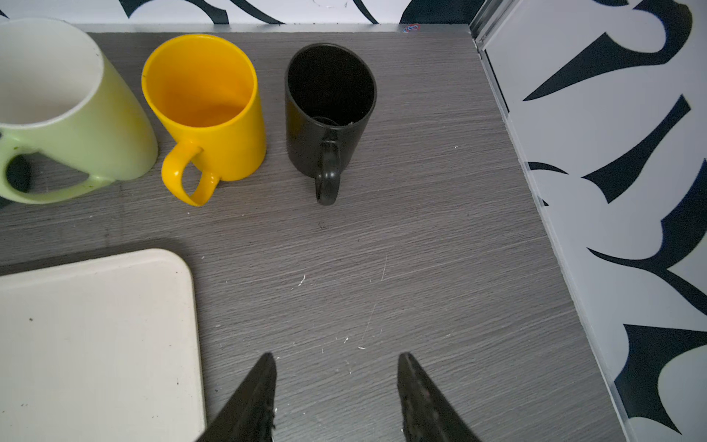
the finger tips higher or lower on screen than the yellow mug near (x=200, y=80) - Lower
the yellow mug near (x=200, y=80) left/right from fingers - 12 centimeters left
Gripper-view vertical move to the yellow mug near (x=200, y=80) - Up
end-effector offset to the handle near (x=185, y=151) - 11 centimeters left, 5 centimeters up, 13 centimeters forward
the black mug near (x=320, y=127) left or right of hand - Left
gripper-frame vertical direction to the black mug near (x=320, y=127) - Up
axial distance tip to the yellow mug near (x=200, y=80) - 19 centimeters
